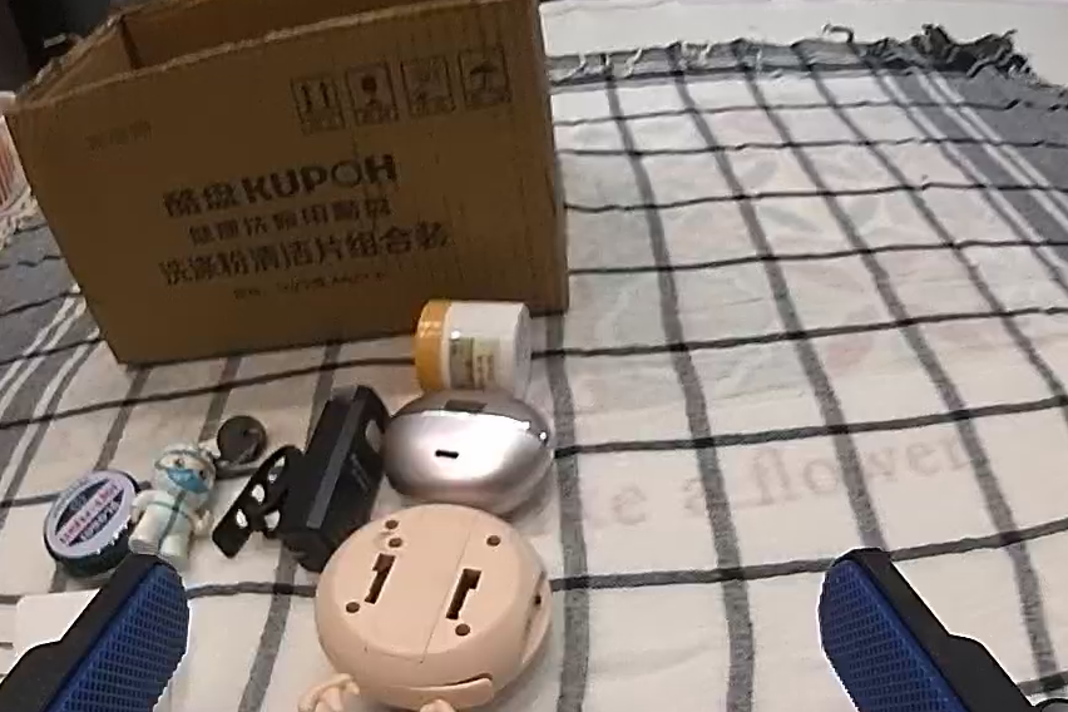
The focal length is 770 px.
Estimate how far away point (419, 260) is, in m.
0.328
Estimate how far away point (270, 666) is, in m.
0.233
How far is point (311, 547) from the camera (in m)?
0.250
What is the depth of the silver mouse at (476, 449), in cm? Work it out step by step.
Actual size ≈ 6.0 cm
Edge pixels: (385, 432), (550, 463)
Size in the image = √((550 − 385)² + (463 − 432)²) = 168 px
Depth = focal length × actual size / size in the image = 770 × 6.0 / 168 = 27.5 cm
